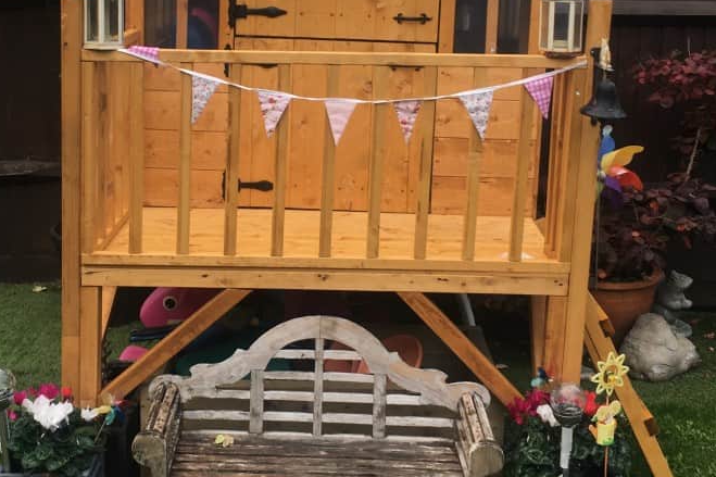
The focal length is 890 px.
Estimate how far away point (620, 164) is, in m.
4.215
